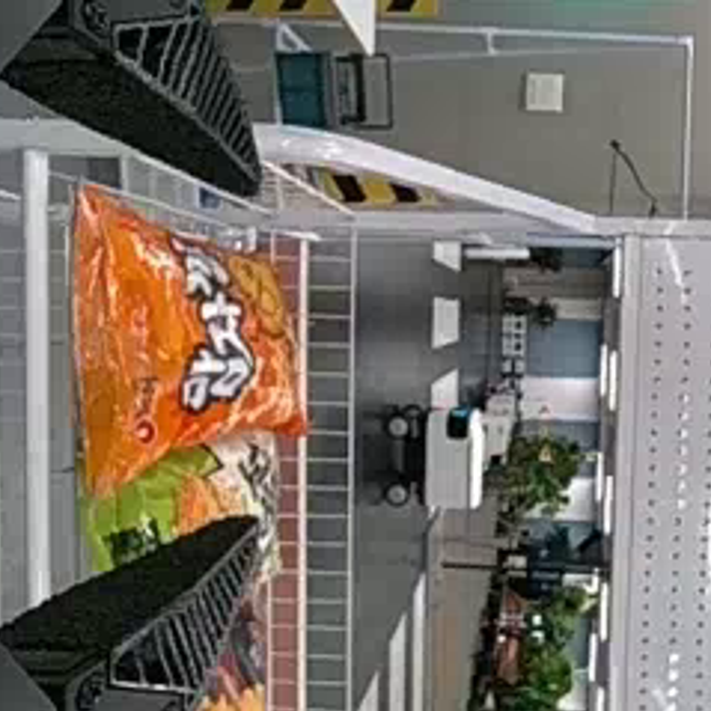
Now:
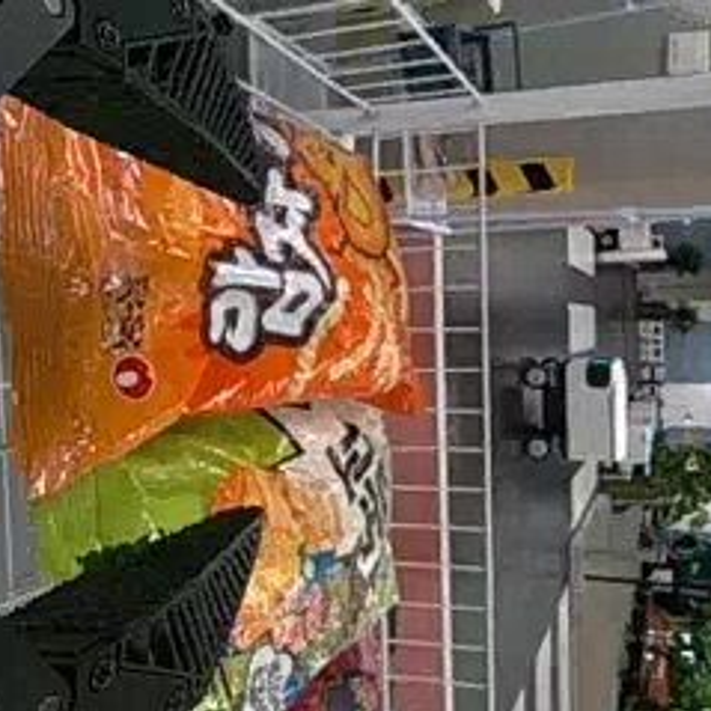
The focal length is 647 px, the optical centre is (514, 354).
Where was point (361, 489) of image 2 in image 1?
[261, 491]
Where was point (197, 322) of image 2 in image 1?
[176, 395]
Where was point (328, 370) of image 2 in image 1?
[247, 415]
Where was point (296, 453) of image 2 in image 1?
[218, 467]
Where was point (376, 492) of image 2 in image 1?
[271, 492]
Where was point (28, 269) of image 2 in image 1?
[95, 377]
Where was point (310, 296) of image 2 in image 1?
[241, 373]
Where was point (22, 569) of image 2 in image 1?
[66, 543]
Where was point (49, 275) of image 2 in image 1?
[106, 379]
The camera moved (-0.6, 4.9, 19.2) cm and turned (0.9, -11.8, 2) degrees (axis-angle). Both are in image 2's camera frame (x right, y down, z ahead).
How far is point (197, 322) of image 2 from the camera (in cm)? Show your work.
Match in image 1: (176, 395)
Lens distortion: small
Without the rotation = (176, 395) rotated by (-0.9, 11.8, -2) degrees = (332, 410)
Parallax in x = 332 − 197 = 135 px
Pixels from centre = 332 − 514 = -182 px
Depth = (focal length × move right − pixels from centre × move ahead) / parallax = (647 × (-0.6) − (-182) × 19.2) / 135 = (-388.2 − (-3494.4)) / 135 = 3106.2 / 135 = 23.0 cm
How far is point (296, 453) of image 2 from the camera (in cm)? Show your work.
Match in image 1: (218, 467)
Lens distortion: small
Without the rotation = (218, 467) rotated by (-0.9, 11.8, -2) degrees = (370, 477)
Parallax in x = 370 − 296 = 74 px
Pixels from centre = 370 − 514 = -144 px
Depth = (focal length × move right − pixels from centre × move ahead) / parallax = (647 × (-0.6) − (-144) × 19.2) / 74 = (-388.2 − (-2764.8)) / 74 = 2376.6 / 74 = 32.1 cm
